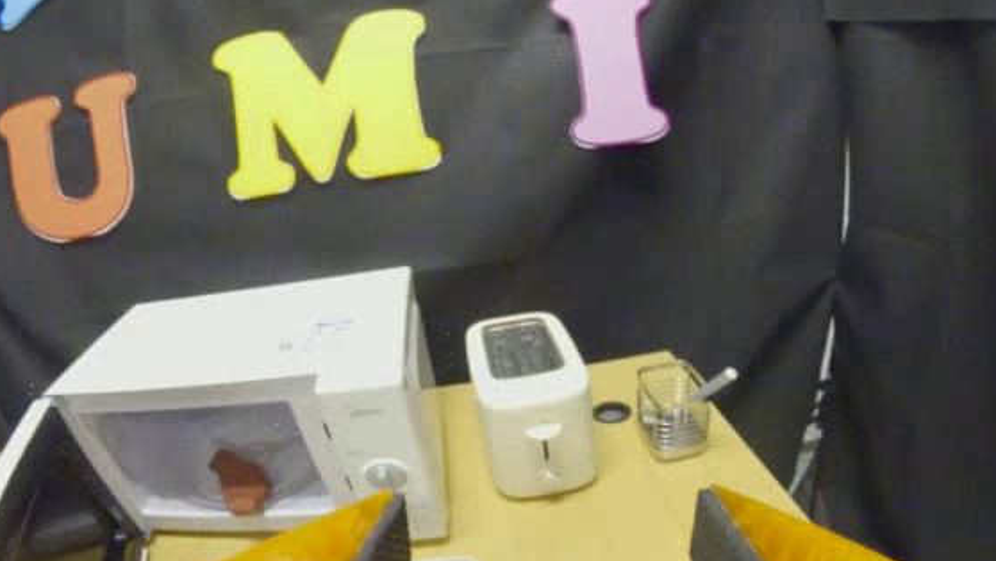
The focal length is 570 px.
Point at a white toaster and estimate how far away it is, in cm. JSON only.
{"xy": [532, 388], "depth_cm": 61.5}
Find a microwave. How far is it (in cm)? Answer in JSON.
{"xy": [272, 376], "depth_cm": 48.3}
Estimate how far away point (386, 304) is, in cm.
64.0
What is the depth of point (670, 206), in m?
0.97
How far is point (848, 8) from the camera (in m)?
0.80
